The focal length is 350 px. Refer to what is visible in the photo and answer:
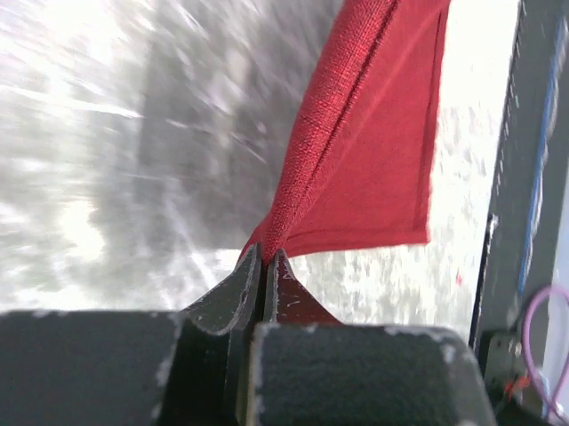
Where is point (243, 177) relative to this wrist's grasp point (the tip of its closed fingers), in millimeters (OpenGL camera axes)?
(-21, 43, -87)

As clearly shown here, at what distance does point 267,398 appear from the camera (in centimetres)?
2.9

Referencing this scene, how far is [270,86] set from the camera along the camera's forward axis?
0.239 meters

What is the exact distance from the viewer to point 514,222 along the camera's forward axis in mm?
368

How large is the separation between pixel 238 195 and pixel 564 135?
0.390 m

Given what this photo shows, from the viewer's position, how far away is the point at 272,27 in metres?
0.236

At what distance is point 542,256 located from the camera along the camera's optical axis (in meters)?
0.391

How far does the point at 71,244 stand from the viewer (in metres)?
0.196

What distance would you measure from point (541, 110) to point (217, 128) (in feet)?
1.171

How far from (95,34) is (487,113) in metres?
0.339

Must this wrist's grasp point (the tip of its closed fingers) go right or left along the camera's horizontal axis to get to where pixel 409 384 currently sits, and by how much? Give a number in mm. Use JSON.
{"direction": "right", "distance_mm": 17}

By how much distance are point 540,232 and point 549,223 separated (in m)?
0.019

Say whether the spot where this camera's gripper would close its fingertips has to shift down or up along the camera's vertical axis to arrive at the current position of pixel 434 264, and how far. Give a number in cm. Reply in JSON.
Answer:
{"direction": "down", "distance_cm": 2.8}

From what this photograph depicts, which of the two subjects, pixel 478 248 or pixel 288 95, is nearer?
pixel 288 95

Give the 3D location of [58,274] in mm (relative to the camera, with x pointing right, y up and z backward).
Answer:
(-127, -34, -195)

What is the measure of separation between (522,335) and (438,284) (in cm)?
14.5

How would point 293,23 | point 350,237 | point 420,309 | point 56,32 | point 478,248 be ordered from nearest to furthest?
point 56,32 → point 293,23 → point 350,237 → point 420,309 → point 478,248

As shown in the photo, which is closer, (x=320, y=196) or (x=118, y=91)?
(x=118, y=91)

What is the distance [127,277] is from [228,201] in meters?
0.079

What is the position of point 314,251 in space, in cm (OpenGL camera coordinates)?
(2.3, -2.7, -26.1)

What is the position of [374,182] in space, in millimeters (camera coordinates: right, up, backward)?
(73, 26, -278)

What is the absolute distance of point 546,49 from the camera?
365 mm

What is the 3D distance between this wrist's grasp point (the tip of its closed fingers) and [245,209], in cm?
9.4

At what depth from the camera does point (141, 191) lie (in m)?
0.210

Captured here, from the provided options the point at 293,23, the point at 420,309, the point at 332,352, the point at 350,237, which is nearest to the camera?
the point at 332,352

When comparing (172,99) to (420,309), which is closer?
(172,99)

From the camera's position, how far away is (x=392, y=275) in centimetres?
30.2
